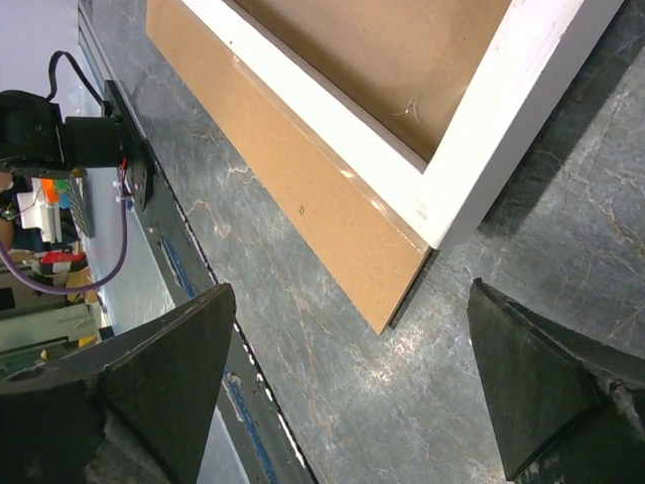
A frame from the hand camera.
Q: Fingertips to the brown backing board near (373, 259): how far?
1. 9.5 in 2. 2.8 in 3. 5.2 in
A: 2. 2.8 in
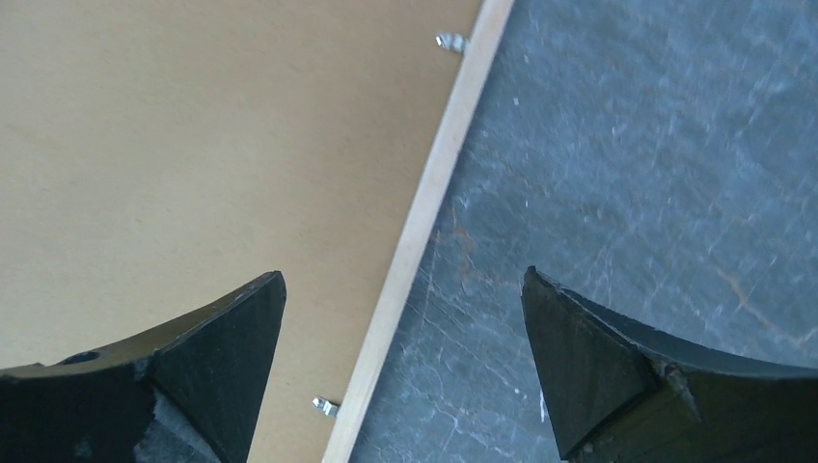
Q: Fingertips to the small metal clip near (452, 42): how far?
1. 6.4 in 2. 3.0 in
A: 1. 6.4 in
